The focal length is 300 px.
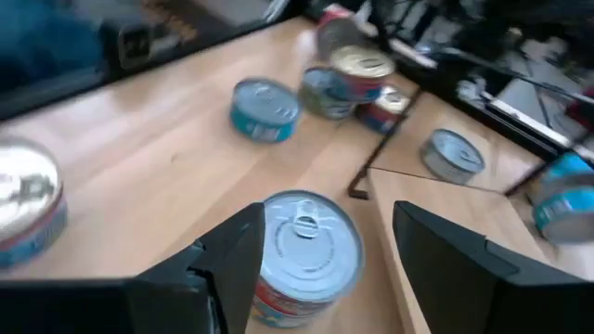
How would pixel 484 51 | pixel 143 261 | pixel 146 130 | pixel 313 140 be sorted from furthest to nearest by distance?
pixel 484 51 > pixel 313 140 > pixel 146 130 > pixel 143 261

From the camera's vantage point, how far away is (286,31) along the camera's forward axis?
1.922ft

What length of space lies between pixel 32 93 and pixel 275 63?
12.23 inches

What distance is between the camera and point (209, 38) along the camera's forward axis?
1.546ft

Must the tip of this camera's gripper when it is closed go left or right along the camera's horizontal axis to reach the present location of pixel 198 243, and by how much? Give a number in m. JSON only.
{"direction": "left", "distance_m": 0.034}

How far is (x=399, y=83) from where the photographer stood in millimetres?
609

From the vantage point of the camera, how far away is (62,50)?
384 mm

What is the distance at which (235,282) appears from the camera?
2.98 inches

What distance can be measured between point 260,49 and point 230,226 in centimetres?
46.6

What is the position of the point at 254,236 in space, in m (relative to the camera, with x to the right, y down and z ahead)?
(-0.013, 0.021, 0.092)

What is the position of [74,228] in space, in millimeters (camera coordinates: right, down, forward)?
(-166, 47, 224)

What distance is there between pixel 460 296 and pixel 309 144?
0.32 meters

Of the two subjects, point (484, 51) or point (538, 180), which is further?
point (484, 51)

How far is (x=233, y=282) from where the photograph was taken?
0.07 meters

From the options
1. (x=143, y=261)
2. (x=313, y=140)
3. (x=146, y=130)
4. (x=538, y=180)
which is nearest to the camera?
(x=143, y=261)

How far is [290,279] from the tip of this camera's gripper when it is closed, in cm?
10.1

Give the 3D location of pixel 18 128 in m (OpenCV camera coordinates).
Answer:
(-0.241, -0.032, 0.259)

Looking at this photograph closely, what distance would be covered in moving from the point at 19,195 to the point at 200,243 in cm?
19.1

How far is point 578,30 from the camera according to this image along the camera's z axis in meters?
0.39

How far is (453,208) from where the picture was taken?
32.7 cm

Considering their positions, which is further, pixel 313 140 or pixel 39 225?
pixel 313 140

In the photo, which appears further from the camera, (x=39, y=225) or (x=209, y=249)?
(x=39, y=225)

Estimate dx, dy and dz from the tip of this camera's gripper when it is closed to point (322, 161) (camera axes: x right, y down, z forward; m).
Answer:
(0.021, -0.024, 0.259)

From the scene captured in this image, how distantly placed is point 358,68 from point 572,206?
0.33 meters

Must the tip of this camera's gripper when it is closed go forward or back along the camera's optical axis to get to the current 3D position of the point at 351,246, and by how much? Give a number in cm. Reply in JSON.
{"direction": "forward", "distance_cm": 10.7}

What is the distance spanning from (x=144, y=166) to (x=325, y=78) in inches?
10.87

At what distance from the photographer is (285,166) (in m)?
0.34
